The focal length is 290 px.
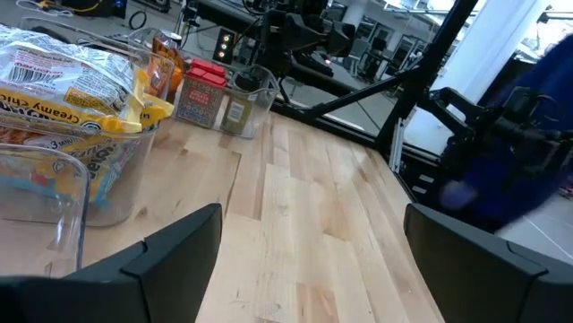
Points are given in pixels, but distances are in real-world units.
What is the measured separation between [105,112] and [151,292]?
208mm

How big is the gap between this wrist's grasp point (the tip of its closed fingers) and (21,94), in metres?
0.215

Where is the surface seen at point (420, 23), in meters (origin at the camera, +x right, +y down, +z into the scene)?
(1.992, -2.128, 4.367)

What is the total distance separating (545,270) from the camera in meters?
0.060

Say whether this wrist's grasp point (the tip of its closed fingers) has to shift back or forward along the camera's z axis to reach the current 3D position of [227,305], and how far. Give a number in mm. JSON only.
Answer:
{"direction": "forward", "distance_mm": 140}

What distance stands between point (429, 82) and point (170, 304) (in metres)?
0.798

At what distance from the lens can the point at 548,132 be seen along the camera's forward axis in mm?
654

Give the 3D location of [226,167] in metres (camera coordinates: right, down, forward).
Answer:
(-0.095, 0.005, 0.437)

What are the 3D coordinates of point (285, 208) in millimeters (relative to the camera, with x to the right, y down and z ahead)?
(-6, 62, 405)

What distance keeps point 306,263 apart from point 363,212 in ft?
0.614

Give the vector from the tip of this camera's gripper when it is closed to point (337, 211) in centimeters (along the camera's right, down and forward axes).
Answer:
(6.6, 5.4, 34.2)

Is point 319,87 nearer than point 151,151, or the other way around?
point 151,151

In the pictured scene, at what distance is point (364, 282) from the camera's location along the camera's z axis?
34.1 centimetres

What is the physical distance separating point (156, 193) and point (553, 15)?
17.692 ft

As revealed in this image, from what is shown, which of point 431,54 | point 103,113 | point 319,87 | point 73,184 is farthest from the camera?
point 319,87

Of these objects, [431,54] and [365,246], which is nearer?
[365,246]

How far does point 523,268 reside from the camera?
0.061 m

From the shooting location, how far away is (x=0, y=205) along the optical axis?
24.3 centimetres

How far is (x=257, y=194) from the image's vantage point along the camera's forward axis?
1.342 ft

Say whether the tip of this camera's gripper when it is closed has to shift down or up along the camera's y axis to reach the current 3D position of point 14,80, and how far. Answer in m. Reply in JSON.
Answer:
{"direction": "up", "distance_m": 0.077}

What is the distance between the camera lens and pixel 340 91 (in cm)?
120.2

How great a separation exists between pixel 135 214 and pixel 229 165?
0.171m

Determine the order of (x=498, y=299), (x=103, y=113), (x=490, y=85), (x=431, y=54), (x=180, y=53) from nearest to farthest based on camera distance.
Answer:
(x=498, y=299), (x=103, y=113), (x=180, y=53), (x=431, y=54), (x=490, y=85)

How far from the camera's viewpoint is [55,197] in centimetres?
25.2

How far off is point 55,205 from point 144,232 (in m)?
0.080

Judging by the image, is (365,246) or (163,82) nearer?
(365,246)

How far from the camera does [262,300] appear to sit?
0.880 ft
